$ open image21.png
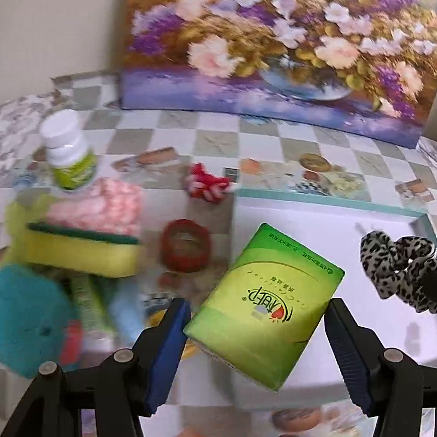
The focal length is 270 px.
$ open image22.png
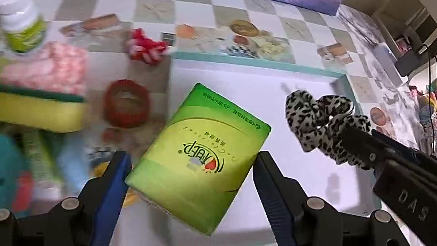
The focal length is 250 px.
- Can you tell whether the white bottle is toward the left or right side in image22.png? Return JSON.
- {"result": "left"}
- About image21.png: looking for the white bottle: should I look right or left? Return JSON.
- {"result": "left"}
